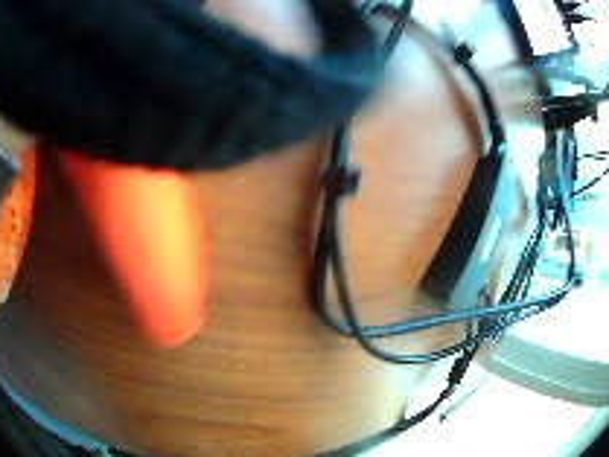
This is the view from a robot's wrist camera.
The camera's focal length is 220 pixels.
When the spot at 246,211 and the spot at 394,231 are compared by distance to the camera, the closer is the spot at 246,211.
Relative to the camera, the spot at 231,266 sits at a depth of 0.10 m.
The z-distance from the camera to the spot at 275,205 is 0.10 m.
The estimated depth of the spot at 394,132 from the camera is 0.11 m.
